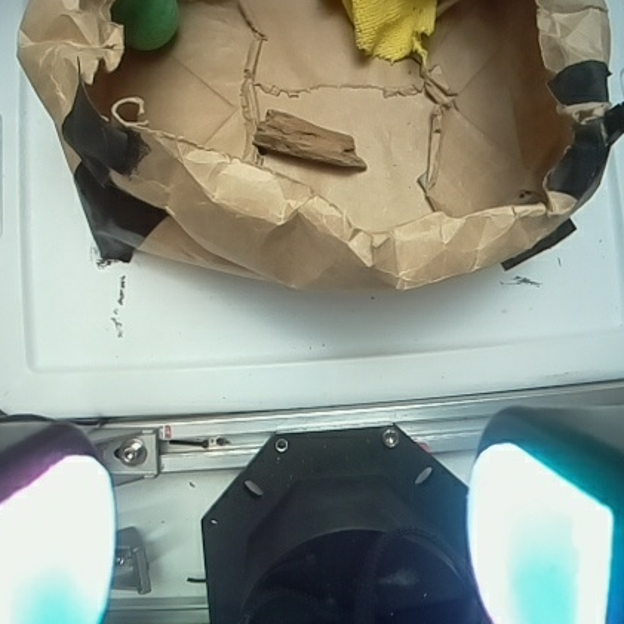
What's the range from the camera to the paper bag? Use inches. Digits only. -> 7.1
I'd like to know the width of the wood chip. Use inches. Digits only. -> 0.9
Report the point-to-point distance between the paper bag @ (271, 221) and the green ball @ (144, 11). Use inches. Digits only. -> 6.7
Compute the real length of the wood chip. Use inches. Digits only. -> 2.4
What distance separates the wood chip from the camera? Use inches. Digits only. -> 11.1
